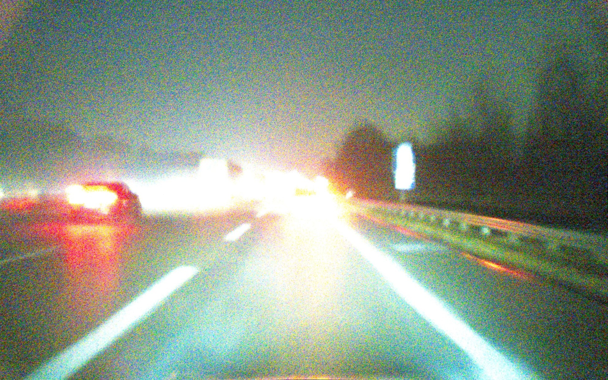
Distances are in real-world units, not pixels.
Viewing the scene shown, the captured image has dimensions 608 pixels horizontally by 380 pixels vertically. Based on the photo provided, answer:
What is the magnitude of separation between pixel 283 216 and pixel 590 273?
15.1 meters

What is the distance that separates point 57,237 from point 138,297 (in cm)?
913

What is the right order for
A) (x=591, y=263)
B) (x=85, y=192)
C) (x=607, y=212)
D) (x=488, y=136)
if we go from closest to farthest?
(x=591, y=263), (x=607, y=212), (x=85, y=192), (x=488, y=136)

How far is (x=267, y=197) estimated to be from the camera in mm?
61158

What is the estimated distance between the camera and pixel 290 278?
867 centimetres

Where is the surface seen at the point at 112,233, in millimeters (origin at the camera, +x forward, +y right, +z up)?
(16169, -6206, -1397)

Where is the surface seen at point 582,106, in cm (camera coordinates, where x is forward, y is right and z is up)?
(1641, 879, 247)

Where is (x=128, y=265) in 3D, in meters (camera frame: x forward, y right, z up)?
(9.86, -3.49, -1.45)

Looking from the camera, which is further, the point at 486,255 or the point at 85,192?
the point at 85,192

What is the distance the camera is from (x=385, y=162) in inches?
1265

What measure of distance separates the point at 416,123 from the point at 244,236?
18.4 m

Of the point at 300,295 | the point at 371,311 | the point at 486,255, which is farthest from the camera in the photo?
the point at 486,255

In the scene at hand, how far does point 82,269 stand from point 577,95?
47.1ft

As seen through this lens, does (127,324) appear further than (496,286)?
No

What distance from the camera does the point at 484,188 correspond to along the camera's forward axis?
23.5 m

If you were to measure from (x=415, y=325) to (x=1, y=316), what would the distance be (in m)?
4.84

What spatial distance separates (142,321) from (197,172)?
1637 inches

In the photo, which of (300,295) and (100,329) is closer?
(100,329)

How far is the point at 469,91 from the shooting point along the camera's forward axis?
26351mm

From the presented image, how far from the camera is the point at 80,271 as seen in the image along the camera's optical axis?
916 centimetres

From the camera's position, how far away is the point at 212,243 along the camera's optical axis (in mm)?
13627

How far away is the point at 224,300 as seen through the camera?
6960 mm

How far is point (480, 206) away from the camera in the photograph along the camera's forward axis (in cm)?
2279
